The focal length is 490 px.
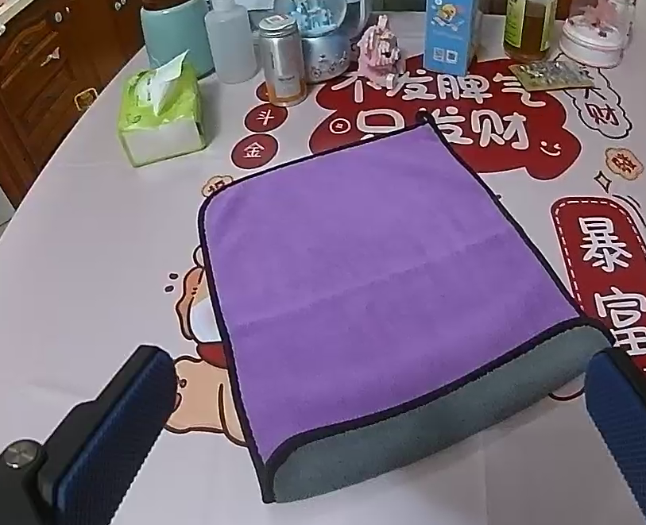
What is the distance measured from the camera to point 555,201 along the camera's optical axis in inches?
18.34

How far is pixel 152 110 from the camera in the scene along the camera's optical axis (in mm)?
535

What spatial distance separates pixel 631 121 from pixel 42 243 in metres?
0.759

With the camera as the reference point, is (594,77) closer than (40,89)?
Yes

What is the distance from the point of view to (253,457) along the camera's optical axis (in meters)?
0.342

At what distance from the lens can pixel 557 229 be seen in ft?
1.455

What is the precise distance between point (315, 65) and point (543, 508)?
1.858 feet

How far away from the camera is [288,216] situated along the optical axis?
1.589 ft

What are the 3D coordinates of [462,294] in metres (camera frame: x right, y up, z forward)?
(0.119, -0.028, 0.407)

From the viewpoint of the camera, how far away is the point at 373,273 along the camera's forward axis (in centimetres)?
43.1

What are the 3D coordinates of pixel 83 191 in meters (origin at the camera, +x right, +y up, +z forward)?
(-0.301, 0.080, 0.554)

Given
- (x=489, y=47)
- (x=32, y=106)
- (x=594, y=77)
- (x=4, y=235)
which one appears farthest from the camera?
(x=32, y=106)

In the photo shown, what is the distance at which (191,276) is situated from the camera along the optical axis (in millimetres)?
456

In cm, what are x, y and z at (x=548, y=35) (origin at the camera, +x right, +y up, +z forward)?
(32.4, 32.7, 59.9)

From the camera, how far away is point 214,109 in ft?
2.066

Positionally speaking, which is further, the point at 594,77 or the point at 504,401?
the point at 594,77

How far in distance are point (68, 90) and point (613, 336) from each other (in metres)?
1.791

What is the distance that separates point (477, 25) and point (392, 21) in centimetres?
18.7

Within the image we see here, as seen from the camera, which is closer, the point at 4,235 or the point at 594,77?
the point at 4,235

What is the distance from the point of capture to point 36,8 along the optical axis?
4.162 feet

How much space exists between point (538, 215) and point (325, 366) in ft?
0.856

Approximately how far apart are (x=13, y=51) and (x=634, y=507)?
1.743 metres

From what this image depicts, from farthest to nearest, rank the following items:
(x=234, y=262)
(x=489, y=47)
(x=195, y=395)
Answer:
(x=489, y=47)
(x=234, y=262)
(x=195, y=395)
